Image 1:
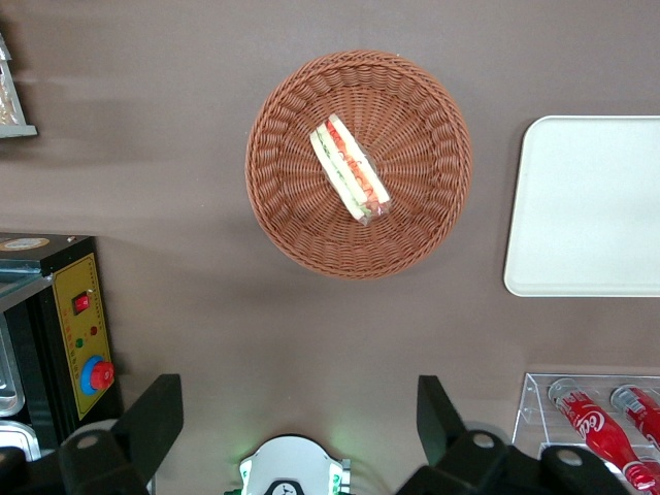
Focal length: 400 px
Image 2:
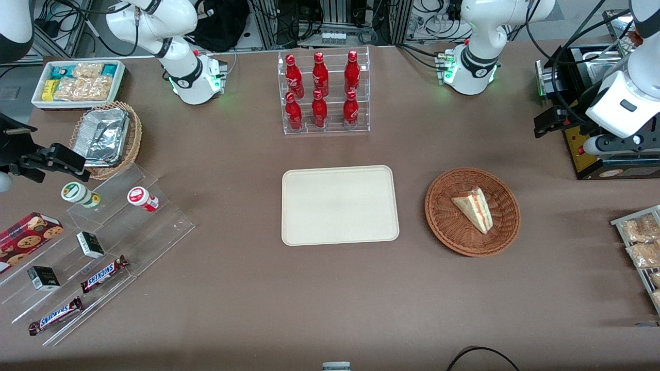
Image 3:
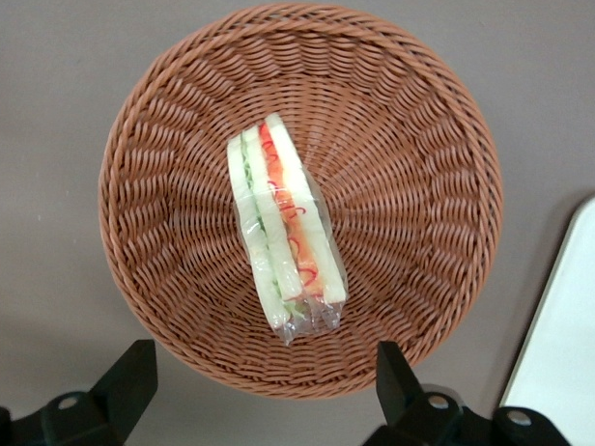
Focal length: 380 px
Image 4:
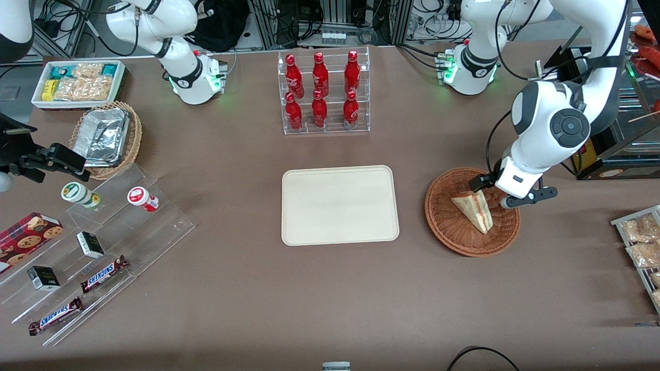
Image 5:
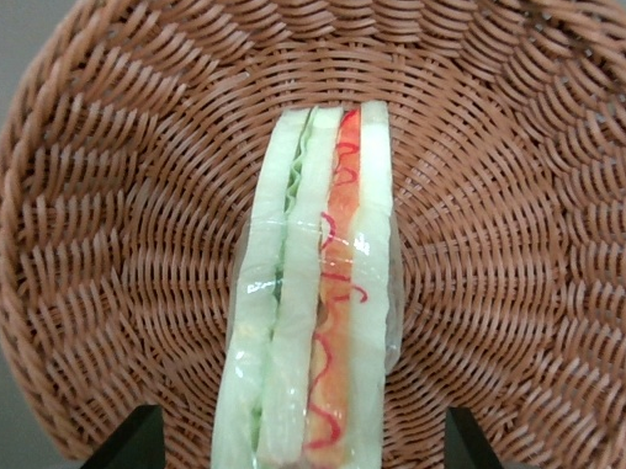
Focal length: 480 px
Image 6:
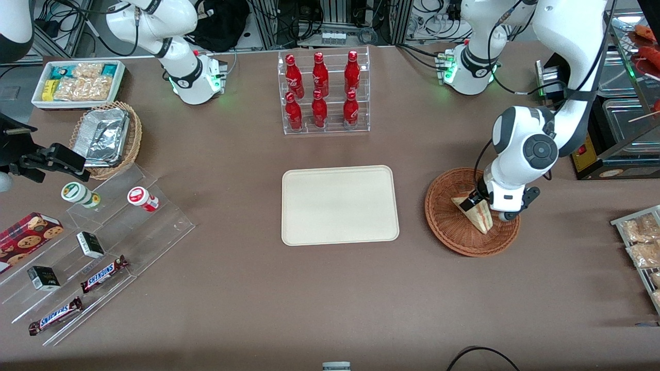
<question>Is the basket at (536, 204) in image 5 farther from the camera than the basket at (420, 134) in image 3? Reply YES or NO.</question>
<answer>NO</answer>
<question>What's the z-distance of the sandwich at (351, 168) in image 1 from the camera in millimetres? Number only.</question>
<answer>477</answer>
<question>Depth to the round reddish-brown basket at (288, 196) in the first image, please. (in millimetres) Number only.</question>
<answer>572</answer>
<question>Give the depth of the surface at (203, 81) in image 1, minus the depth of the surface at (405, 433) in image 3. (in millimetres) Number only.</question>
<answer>451</answer>
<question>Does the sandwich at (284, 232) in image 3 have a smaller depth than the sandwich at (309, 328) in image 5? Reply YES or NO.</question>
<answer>NO</answer>
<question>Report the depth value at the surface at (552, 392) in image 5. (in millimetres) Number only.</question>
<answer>219</answer>
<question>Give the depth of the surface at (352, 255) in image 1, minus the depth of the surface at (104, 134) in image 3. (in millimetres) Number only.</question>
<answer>270</answer>
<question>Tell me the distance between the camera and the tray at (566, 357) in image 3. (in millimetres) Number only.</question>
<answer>348</answer>
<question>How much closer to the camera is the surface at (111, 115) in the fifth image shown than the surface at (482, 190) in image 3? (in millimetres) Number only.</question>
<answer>48</answer>
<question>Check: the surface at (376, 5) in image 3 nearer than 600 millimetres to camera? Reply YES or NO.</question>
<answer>YES</answer>
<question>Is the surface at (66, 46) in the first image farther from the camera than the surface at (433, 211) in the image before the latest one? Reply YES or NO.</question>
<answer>YES</answer>
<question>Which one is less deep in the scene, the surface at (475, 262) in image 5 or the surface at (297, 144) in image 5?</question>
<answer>surface at (297, 144) in image 5</answer>
